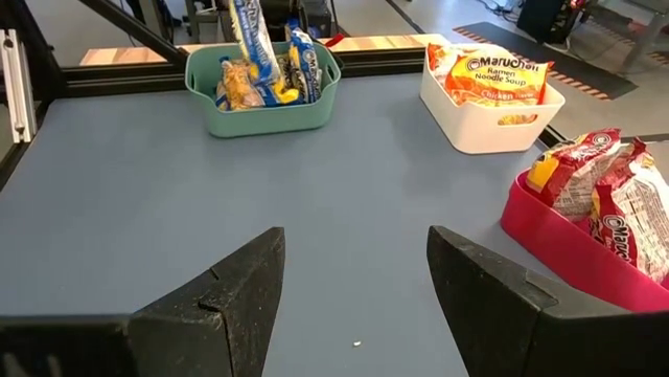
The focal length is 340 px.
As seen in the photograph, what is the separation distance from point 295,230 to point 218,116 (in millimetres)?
189

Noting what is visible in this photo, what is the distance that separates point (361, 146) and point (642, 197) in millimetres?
309

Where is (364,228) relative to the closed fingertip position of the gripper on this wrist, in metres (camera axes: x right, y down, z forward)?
(0.027, 0.028, 0.276)

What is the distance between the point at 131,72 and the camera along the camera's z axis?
1.861 ft

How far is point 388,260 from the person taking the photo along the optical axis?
14.07 inches

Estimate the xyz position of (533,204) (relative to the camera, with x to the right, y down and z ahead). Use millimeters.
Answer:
(204, 18, 343)

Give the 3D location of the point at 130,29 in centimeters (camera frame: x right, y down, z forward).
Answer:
(-29.7, -23.2, 50.2)

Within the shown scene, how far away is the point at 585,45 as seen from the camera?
10.274 feet

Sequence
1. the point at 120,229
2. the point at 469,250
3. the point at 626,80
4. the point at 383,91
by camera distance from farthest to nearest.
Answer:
the point at 626,80 → the point at 383,91 → the point at 120,229 → the point at 469,250

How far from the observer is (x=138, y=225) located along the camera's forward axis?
369 millimetres

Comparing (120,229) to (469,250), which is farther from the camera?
(120,229)

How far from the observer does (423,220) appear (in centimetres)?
39.8

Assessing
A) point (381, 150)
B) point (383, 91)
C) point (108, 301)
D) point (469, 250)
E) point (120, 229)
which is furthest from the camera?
point (383, 91)

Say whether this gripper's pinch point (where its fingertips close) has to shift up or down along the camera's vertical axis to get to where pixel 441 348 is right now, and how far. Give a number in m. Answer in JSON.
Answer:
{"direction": "down", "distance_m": 0.122}

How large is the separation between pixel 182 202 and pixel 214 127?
0.119 metres

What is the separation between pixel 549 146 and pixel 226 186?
1.547 ft

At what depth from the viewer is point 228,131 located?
0.468 meters

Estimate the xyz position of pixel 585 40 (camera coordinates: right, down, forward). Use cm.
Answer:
(241.9, -138.9, 321.5)

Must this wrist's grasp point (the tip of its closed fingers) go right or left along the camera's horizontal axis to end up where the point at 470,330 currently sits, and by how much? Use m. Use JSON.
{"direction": "right", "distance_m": 0.024}

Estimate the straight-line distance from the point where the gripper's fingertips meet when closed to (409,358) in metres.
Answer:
0.228

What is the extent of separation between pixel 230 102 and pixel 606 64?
3.545 meters

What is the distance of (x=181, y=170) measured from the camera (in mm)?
434

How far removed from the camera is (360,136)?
0.509 m

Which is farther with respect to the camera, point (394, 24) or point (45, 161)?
point (394, 24)

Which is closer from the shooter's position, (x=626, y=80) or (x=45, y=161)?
(x=45, y=161)

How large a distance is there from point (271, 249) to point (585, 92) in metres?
3.152

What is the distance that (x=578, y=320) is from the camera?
5.6cm
